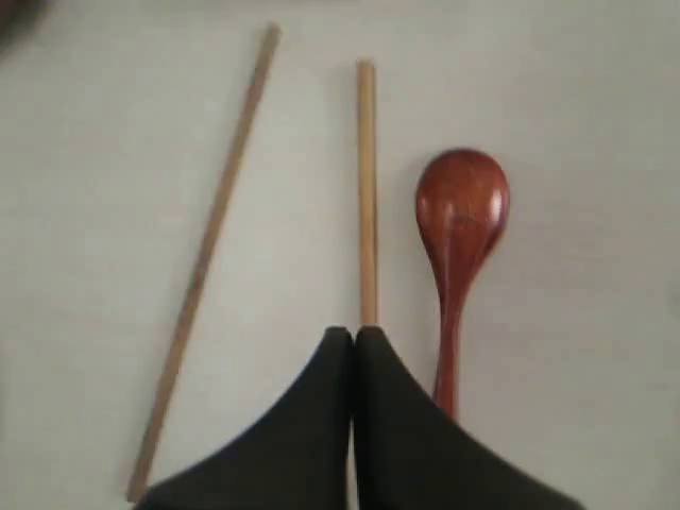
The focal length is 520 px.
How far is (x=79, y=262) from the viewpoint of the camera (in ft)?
0.845

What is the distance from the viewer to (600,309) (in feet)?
0.752

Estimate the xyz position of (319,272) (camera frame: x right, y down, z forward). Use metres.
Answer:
(-0.009, 0.018, 0.243)

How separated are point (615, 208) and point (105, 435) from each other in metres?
0.259

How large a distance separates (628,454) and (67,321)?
0.266 meters

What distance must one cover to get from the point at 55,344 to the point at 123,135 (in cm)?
10.8

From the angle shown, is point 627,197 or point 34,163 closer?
point 627,197

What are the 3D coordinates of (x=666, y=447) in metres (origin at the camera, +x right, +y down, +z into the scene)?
(0.142, 0.093, 0.228)

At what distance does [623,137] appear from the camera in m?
0.227

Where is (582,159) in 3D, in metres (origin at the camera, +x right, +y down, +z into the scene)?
(0.106, -0.032, 0.229)

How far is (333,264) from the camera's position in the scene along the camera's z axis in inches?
9.54

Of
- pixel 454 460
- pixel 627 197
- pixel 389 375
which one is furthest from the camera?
pixel 627 197

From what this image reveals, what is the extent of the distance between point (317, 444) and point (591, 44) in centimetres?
22.3

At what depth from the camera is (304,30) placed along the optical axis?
0.242 m

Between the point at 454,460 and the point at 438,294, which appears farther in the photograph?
the point at 438,294

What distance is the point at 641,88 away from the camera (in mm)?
225

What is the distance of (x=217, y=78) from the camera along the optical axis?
0.814 feet

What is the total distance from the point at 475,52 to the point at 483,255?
9.0 centimetres

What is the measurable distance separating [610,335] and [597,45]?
0.125 metres

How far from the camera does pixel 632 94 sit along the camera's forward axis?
22.6 cm

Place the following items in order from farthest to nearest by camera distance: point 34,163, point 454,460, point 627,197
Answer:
point 34,163 > point 627,197 > point 454,460

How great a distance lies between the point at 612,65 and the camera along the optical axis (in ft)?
0.744

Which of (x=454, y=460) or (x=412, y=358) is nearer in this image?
(x=454, y=460)
